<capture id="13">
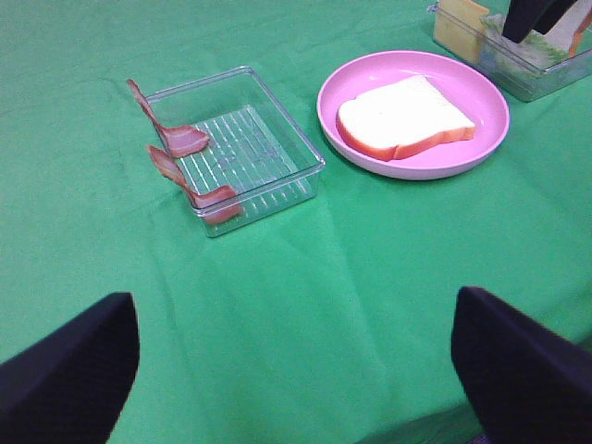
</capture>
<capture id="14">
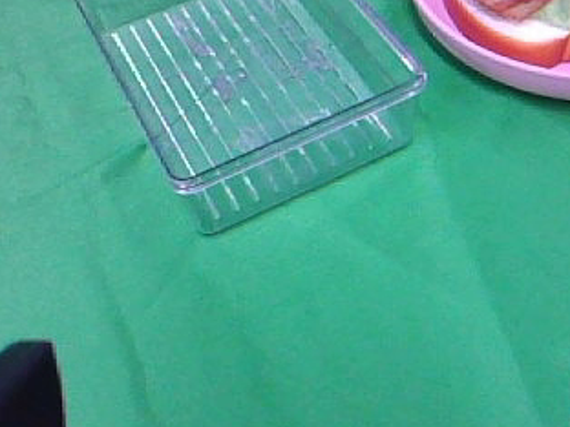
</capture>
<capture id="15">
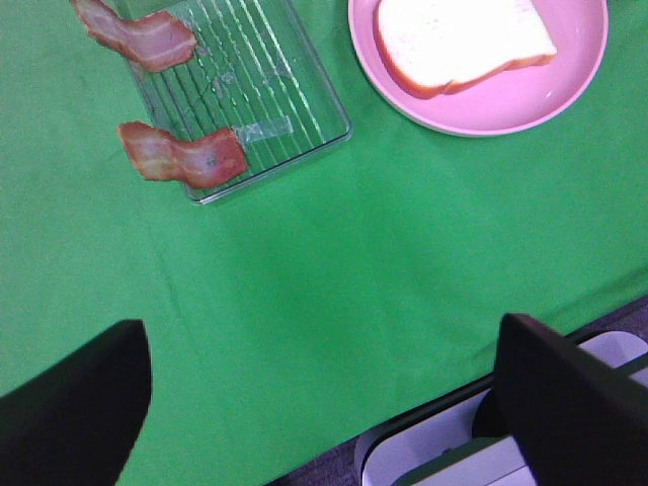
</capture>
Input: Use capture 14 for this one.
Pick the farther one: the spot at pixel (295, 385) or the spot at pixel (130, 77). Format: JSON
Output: {"answer": "spot at pixel (130, 77)"}
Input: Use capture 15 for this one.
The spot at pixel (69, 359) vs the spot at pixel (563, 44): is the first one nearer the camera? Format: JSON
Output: {"answer": true}
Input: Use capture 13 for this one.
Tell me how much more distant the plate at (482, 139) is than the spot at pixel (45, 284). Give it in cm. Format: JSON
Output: {"answer_cm": 9.3}
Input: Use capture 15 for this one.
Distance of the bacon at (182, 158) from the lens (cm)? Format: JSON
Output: {"answer_cm": 38.7}
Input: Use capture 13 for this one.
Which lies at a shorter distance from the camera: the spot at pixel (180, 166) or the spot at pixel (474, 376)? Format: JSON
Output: {"answer": "spot at pixel (474, 376)"}
